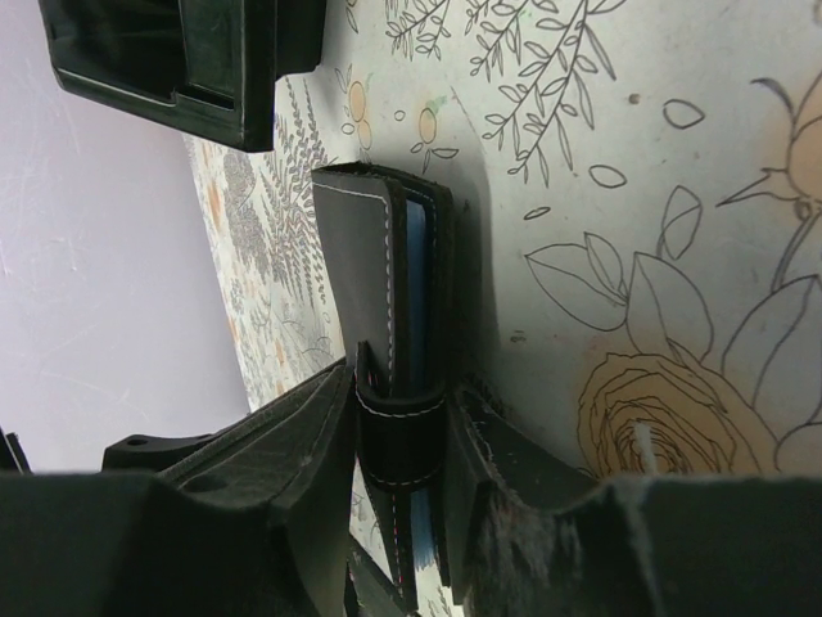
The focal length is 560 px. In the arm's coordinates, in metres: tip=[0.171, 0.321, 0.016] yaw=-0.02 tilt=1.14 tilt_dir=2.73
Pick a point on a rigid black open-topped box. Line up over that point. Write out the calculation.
Rigid black open-topped box: pixel (154, 71)
Spot straight below the gripper: (445, 369)
Gap right in the image: about -0.088 m
Gap up in the image: about 0.072 m
Image right, in the arm's axes = (cos(yaw), sin(yaw)) = (cos(-0.02), sin(-0.02)) = (1.000, -0.020)
Image up, in the arm's axes = (-sin(yaw), cos(yaw)) = (0.020, 1.000)
Move = gap right * image right + gap up * image up = -0.088 * (1.000, -0.020) + 0.072 * (0.020, 1.000) = (-0.087, 0.074) m
Target = tip + move = (0.171, 0.321) + (-0.087, 0.074) = (0.084, 0.395) m
Length of the move = sqrt((-0.087)^2 + 0.074^2) = 0.114 m
Already lined up (within 0.02 m)? 0.114 >= 0.02, so no
